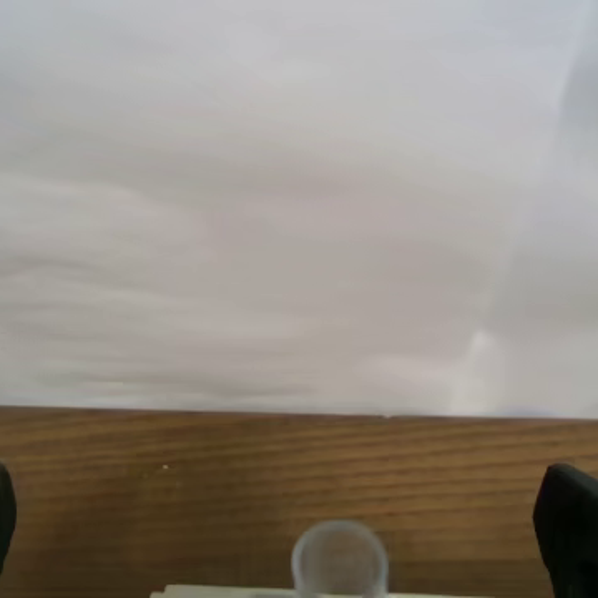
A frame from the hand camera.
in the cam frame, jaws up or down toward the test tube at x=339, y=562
Aiming the end effector at the test tube at x=339, y=562 requires, in the camera image, a move down.
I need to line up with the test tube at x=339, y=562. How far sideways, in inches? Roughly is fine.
Compared with the fingertips, the test tube at x=339, y=562 sits off to the side by 1 inch to the right.
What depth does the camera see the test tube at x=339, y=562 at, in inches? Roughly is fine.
Judging by eye, the test tube at x=339, y=562 is 9 inches from the camera.
